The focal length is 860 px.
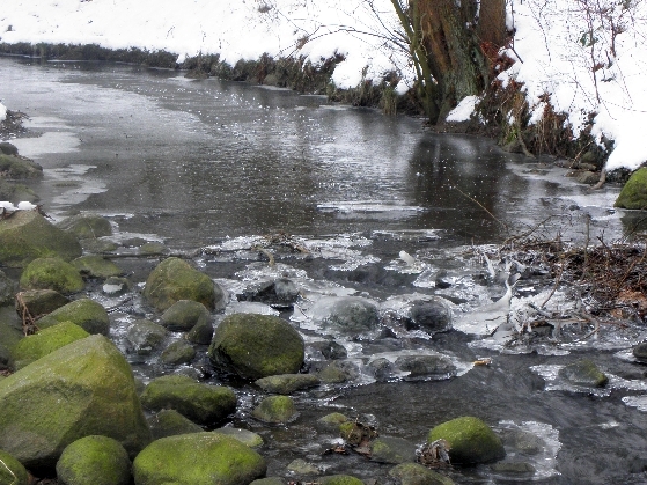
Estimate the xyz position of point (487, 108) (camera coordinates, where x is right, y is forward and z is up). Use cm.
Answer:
(322, 1675, 263)

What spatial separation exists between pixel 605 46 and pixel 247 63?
49.4ft

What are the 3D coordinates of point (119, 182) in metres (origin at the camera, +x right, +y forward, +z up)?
(-2.83, 11.96, 0.84)

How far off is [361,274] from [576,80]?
8321 mm

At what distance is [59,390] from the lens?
4.46m

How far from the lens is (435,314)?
6.76m

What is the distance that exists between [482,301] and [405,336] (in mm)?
991

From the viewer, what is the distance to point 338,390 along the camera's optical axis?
5589 mm

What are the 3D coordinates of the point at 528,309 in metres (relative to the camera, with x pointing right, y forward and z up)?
(1.58, 6.58, -0.52)

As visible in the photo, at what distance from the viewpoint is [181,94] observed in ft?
76.3

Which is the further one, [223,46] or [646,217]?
[223,46]

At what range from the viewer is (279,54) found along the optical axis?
26491mm

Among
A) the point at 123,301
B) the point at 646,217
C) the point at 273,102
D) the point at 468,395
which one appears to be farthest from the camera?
the point at 273,102

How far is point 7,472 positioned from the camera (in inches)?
162

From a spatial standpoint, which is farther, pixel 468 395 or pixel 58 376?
pixel 468 395

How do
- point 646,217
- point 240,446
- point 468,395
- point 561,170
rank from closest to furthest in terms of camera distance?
point 240,446, point 468,395, point 646,217, point 561,170

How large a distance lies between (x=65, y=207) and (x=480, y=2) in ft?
33.8

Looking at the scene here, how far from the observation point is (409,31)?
54.9 feet

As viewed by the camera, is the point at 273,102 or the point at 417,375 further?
the point at 273,102

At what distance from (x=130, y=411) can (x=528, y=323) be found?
3.19 meters

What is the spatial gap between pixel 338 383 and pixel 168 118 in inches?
527

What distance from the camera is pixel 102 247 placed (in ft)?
28.3

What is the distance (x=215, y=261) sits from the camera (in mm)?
8289
